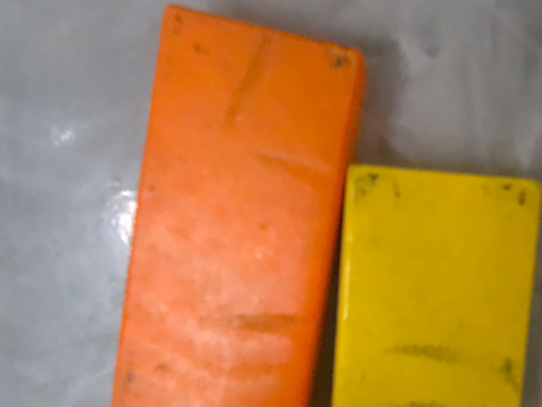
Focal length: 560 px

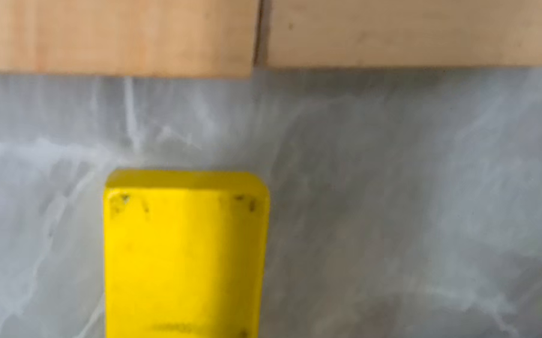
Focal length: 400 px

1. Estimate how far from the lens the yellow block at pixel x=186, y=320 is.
It's roughly 75 mm from the lens.
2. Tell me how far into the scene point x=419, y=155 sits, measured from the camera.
It's 119 mm away.
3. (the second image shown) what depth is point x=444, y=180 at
The camera is 127 mm from point x=444, y=180.
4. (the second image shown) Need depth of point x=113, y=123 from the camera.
It's 74 mm away.
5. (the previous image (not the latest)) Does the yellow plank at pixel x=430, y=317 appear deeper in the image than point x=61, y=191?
no
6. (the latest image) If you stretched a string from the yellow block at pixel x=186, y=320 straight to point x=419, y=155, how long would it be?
About 75 mm, straight-line.
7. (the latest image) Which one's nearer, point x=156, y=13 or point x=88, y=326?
Point x=156, y=13, I think.
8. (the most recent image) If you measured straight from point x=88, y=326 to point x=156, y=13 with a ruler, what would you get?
65 mm
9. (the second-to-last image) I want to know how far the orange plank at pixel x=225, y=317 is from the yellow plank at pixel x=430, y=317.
Close to 31 mm.
